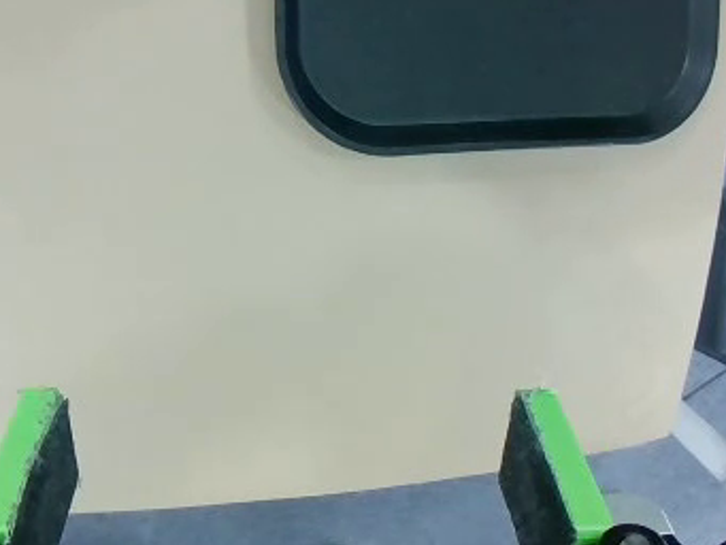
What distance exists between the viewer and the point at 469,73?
40.1 cm

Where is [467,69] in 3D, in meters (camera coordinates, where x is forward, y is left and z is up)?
(0.401, -0.057, 0.108)

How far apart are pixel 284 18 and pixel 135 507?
309 mm

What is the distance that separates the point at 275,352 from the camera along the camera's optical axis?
0.439m

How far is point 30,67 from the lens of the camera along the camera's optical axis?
349 millimetres

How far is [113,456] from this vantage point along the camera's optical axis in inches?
17.33

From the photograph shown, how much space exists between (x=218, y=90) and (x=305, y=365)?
0.549ft

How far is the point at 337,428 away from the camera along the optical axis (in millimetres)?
470

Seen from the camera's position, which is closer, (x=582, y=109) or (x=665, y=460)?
(x=582, y=109)

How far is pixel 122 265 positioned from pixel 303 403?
5.42 inches

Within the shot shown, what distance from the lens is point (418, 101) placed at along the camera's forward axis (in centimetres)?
40.0

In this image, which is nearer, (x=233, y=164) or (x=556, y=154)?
(x=233, y=164)

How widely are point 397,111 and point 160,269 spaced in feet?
0.499

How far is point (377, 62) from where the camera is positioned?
0.387 metres

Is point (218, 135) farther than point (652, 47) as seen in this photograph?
No

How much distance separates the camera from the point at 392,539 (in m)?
1.699

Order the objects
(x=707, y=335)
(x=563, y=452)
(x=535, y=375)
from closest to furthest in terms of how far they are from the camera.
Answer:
(x=563, y=452)
(x=535, y=375)
(x=707, y=335)

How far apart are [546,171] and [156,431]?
276 mm

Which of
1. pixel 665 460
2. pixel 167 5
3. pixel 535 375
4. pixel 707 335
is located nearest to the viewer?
pixel 167 5

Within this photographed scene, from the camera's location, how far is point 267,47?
0.375 meters

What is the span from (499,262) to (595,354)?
106 mm

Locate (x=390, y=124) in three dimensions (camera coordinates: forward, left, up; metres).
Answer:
(0.401, -0.015, 0.078)

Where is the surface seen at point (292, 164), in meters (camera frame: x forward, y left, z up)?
(0.401, 0.037, 0.057)
